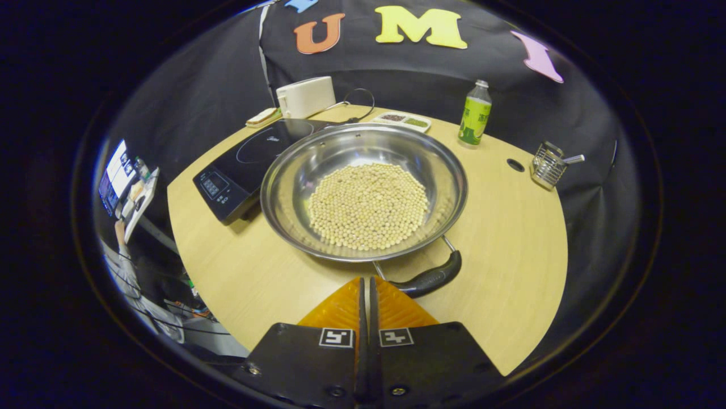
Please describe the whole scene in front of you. A shiny metal pan holding many small, round, pale beans sits on a light wooden table, with a black cooktop to its left. Behind it are a white toaster, a small divided dish and a bottle with a green label, and a metal wire basket stands on the right. A black cloth backdrop with colourful letters hangs behind the table.
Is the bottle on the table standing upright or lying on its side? The bottle is standing upright.
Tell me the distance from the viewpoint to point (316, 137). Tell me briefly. Roughly 11.4 inches from the viewpoint.
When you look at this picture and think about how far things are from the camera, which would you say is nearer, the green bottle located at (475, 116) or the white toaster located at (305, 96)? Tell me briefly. Closer: the green bottle
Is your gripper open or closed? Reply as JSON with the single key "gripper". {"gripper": "closed"}
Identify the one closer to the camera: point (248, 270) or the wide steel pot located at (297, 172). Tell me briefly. That's point (248, 270).
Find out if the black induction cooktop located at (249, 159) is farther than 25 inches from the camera no
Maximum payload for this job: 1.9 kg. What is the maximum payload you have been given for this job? The maximum payload for this job is 1.9 kg.
